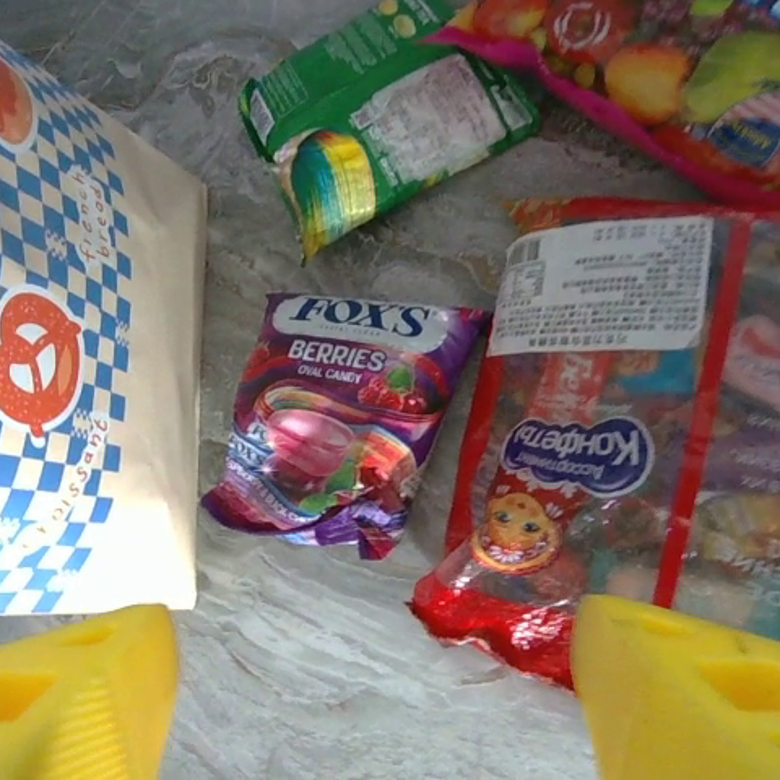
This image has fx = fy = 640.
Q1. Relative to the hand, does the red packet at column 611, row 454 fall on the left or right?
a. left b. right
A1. b. right

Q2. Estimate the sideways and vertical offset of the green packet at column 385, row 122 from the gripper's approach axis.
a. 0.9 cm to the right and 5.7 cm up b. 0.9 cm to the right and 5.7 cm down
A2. a. 0.9 cm to the right and 5.7 cm up

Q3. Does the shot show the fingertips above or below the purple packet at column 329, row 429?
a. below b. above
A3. a. below

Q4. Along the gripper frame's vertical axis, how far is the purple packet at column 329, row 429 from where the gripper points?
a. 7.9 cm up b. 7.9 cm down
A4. b. 7.9 cm down

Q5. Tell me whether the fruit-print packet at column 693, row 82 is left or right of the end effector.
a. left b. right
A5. b. right

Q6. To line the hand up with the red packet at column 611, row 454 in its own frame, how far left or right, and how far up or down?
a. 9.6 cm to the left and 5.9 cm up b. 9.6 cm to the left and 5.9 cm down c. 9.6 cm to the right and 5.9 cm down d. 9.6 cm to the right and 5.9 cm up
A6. c. 9.6 cm to the right and 5.9 cm down

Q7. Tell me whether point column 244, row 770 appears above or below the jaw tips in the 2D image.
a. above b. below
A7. b. below

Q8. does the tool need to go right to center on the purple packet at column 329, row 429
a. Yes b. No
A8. b. No

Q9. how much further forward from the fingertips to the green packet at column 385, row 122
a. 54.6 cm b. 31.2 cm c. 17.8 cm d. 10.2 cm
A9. b. 31.2 cm

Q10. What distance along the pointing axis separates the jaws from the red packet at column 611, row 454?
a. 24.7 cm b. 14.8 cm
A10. b. 14.8 cm

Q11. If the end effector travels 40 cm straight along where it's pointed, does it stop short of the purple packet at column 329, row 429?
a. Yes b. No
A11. b. No

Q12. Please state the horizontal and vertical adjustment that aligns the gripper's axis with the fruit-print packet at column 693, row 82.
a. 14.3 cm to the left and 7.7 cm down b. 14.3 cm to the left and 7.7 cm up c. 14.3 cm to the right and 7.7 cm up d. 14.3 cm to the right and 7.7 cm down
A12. c. 14.3 cm to the right and 7.7 cm up

